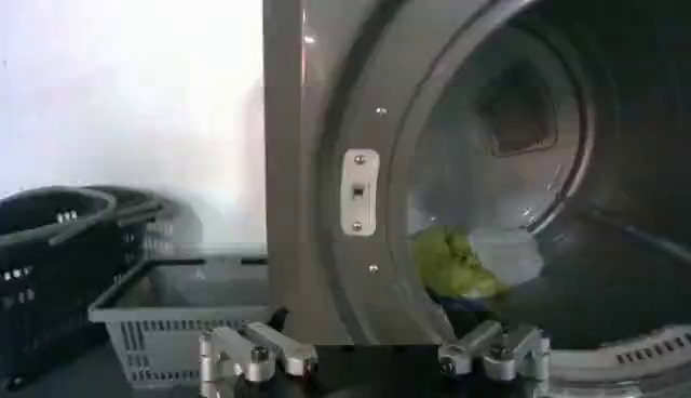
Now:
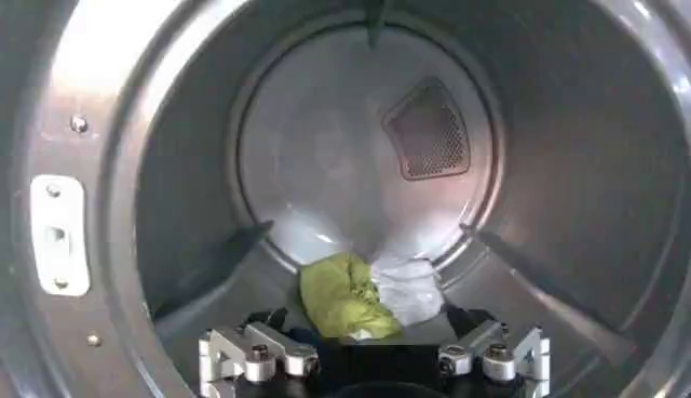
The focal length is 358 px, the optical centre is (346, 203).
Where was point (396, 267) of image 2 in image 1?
[494, 235]
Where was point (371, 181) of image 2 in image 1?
[464, 160]
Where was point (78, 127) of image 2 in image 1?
moved
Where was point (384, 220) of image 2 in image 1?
[476, 195]
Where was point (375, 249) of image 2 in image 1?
[468, 221]
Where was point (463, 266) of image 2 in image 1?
[557, 233]
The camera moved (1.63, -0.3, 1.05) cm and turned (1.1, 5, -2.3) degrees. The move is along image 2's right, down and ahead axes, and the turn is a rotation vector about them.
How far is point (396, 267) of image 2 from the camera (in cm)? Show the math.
In image 1: (494, 235)
Lens distortion: small
Corrected for the turn = (494, 235) rotated by (-1.1, -5, 2.3) degrees = (457, 246)
Shift in x = 457 - 396 = 61 px
Pixels from centre = 457 - 346 = 111 px
Depth = (focal length · move right - pixels from centre · move ahead) / shift = (358 · 1.63 - 111 · 1.05) / 61 = (583.54 - 116.55) / 61 = 466.99 / 61 = 7.7 cm
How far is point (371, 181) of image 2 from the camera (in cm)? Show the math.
In image 1: (464, 160)
Lens distortion: small
Corrected for the turn = (464, 160) rotated by (-1.1, -5, 2.3) degrees = (431, 172)
Shift in x = 431 - 371 = 60 px
Pixels from centre = 431 - 346 = 85 px
Depth = (focal length · move right - pixels from centre · move ahead) / shift = (358 · 1.63 - 85 · 1.05) / 60 = (583.54 - 89.25) / 60 = 494.29 / 60 = 8.2 cm
